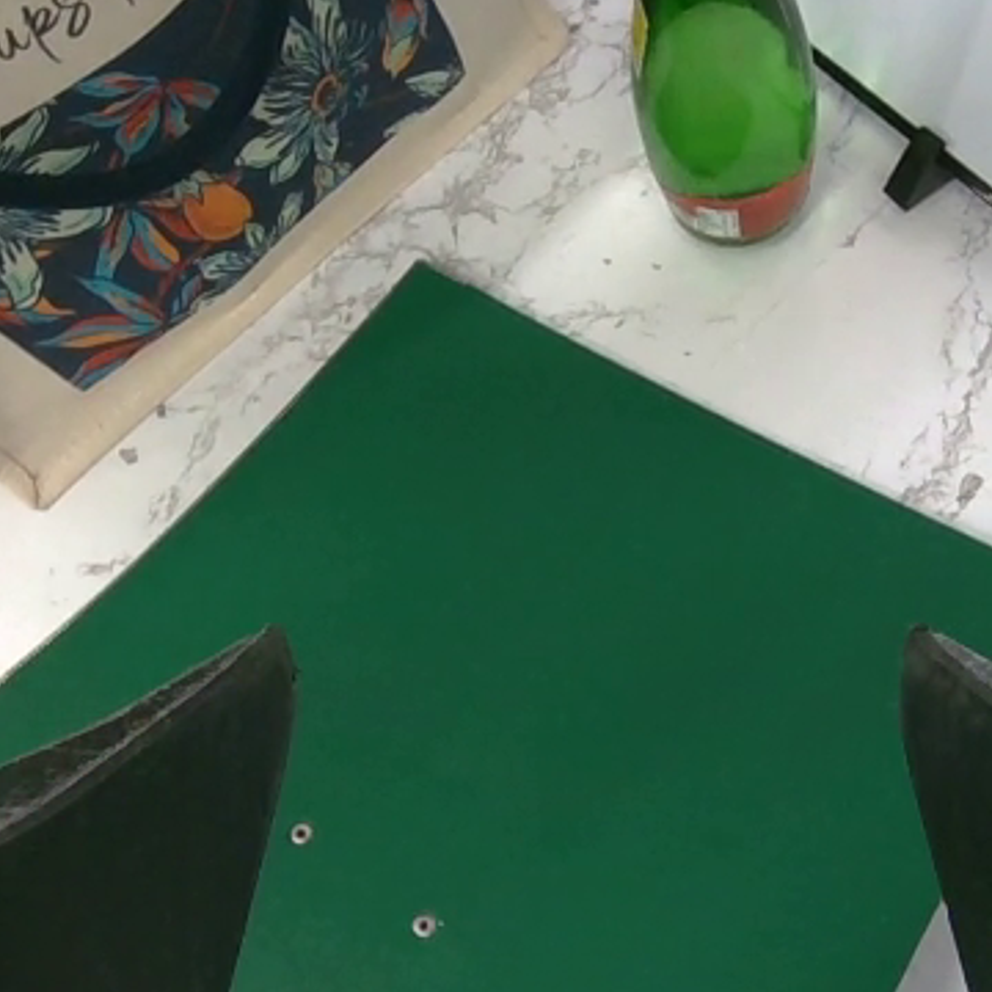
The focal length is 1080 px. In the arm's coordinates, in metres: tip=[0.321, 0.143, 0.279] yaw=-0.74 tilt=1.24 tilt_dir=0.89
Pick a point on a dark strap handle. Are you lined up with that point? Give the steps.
Dark strap handle: pixel (26, 188)
Spot straight below the gripper: (713, 821)
Offset right in the image ≈ -0.213 m
Offset up in the image ≈ 0.198 m
Image right, in the arm's axes = (cos(yaw), sin(yaw)) = (cos(-0.74), sin(-0.74)) = (0.738, -0.674)
Image up, in the arm's axes = (-sin(yaw), cos(yaw)) = (0.674, 0.738)
Move = offset right * image right + offset up * image up = -0.213 * (0.738, -0.674) + 0.198 * (0.674, 0.738) = (-0.024, 0.290) m
New position = tip + move = (0.321, 0.143) + (-0.024, 0.290) = (0.297, 0.433) m
Distance to move = sqrt((-0.024)^2 + 0.290^2) = 0.291 m
Lined up (within 0.02 m)? 0.291 >= 0.02, so no
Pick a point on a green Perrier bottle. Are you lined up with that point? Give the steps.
Green Perrier bottle: pixel (717, 37)
Spot straight below the gripper: (713, 821)
Offset right in the image ≈ 0.018 m
Offset up in the image ≈ 0.250 m
Image right, in the arm's axes = (cos(yaw), sin(yaw)) = (cos(-0.74), sin(-0.74)) = (0.738, -0.674)
Image up, in the arm's axes = (-sin(yaw), cos(yaw)) = (0.674, 0.738)
Move = offset right * image right + offset up * image up = 0.018 * (0.738, -0.674) + 0.250 * (0.674, 0.738) = (0.182, 0.172) m
New position = tip + move = (0.321, 0.143) + (0.182, 0.172) = (0.503, 0.315) m
Distance to move = sqrt(0.182^2 + 0.172^2) = 0.250 m
Lined up (within 0.02 m)? 0.250 >= 0.02, so no
